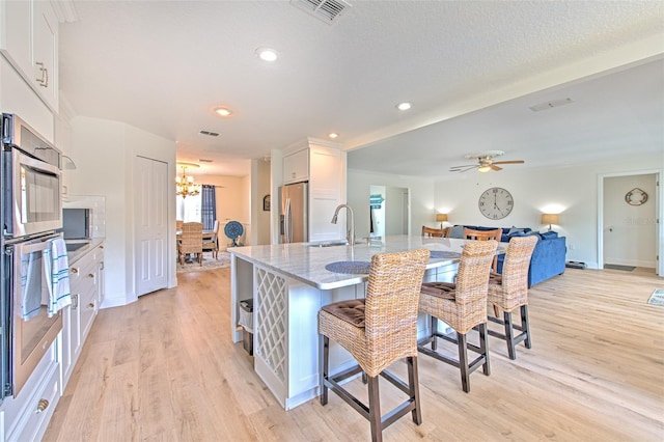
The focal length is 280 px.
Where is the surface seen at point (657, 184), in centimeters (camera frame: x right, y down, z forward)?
(638, -72, 552)

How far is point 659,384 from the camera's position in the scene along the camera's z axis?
75.9 inches

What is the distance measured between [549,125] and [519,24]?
102 inches

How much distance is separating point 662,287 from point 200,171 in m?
9.95

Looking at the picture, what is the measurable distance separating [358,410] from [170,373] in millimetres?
1461

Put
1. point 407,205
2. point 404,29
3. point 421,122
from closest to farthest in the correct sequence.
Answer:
point 404,29 < point 421,122 < point 407,205

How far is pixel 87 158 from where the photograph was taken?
345cm

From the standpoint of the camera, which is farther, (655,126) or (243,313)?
(655,126)

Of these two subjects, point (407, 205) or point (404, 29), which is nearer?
point (404, 29)

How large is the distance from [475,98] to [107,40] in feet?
9.88

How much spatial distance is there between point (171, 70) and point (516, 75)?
2.80 m

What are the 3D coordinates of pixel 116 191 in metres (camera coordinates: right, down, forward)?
(-2.74, -0.38, 3.59)

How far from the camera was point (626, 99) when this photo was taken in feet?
9.24

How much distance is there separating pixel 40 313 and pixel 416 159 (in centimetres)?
598

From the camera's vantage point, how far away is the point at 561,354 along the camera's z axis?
234 centimetres

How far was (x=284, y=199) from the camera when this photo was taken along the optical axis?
16.2 ft

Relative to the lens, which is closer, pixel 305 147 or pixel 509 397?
pixel 509 397

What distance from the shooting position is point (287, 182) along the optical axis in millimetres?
5000

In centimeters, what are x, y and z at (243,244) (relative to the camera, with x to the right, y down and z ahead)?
(-279, 73, 887)

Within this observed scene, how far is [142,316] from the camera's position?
3.18m

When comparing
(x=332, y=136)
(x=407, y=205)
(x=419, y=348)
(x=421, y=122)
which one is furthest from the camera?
(x=407, y=205)

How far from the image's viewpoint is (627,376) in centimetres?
203

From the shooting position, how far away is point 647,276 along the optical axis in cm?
529
